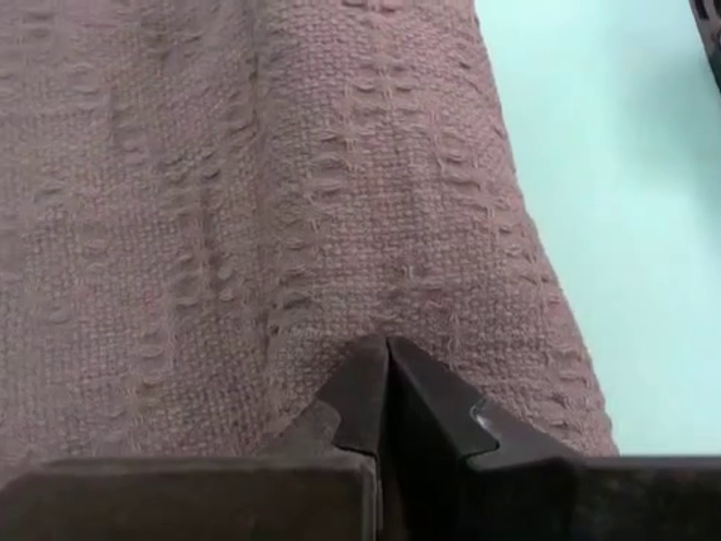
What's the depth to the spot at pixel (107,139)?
13.7 centimetres.
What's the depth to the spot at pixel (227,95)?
13.6 centimetres.
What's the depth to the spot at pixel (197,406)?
11.9 centimetres.
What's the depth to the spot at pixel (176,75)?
14.3 centimetres.
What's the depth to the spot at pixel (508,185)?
12.3 centimetres.
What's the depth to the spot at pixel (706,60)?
22.0 centimetres.
